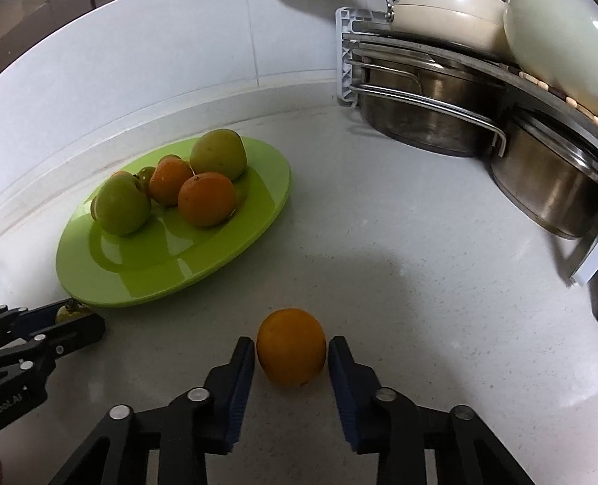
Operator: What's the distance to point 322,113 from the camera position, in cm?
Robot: 37.5 cm
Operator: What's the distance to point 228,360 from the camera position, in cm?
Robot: 12.6 cm
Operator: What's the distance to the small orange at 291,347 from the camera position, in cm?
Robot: 10.2 cm
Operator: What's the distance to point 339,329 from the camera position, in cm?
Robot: 13.6 cm
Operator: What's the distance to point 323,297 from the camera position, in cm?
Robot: 15.2 cm
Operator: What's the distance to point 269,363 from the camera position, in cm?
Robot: 10.3 cm
